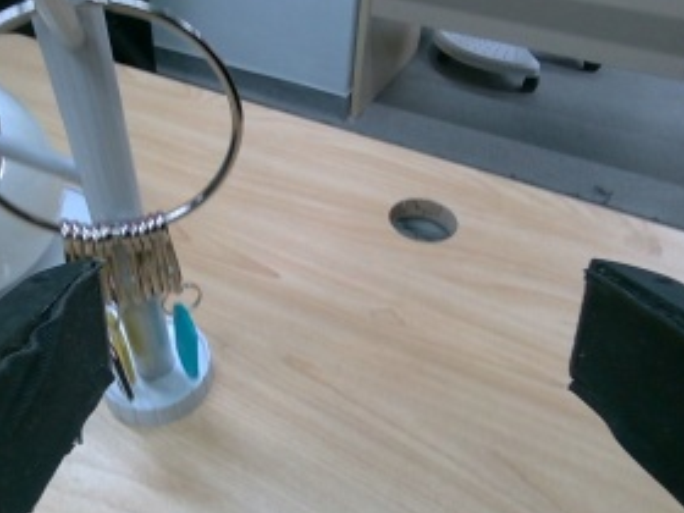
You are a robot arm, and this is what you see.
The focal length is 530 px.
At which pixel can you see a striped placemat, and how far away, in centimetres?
I can't answer that: there isn't a striped placemat in the photo.

Quick sanity check: the white post more than 40 cm out from the camera? Write 1 for yes and 0 for no.
0

